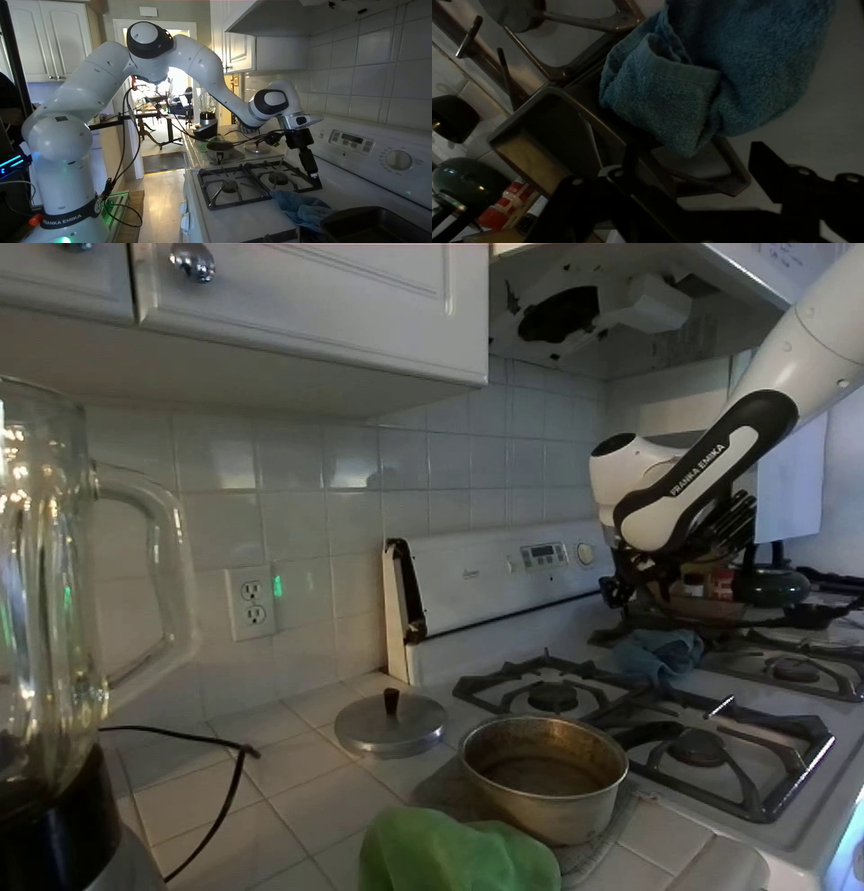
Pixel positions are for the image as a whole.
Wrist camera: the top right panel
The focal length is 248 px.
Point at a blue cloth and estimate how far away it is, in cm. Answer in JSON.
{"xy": [664, 91], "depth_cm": 21.0}
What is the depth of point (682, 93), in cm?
20.9
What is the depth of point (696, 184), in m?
0.344
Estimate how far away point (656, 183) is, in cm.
25.8
